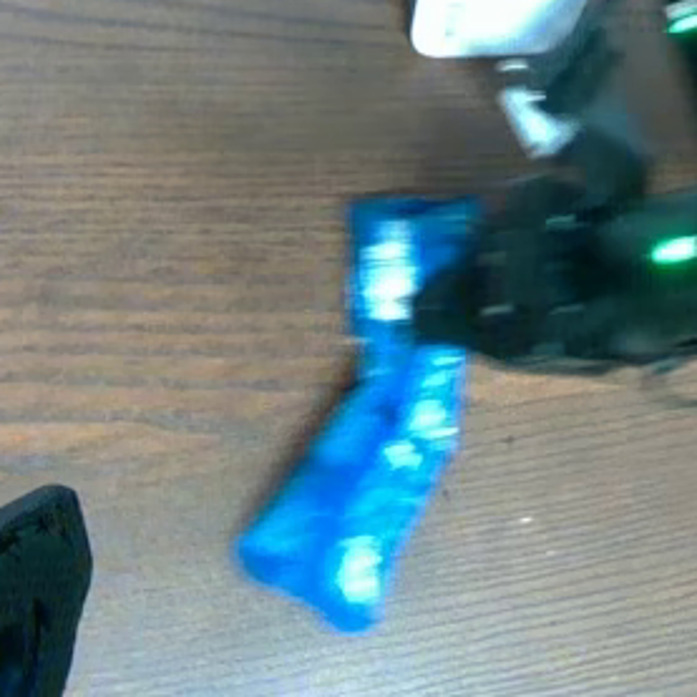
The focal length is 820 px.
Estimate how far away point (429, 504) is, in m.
0.360
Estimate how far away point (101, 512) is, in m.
0.329
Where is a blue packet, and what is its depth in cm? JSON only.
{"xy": [323, 542], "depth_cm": 31.6}
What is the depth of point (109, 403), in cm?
34.2
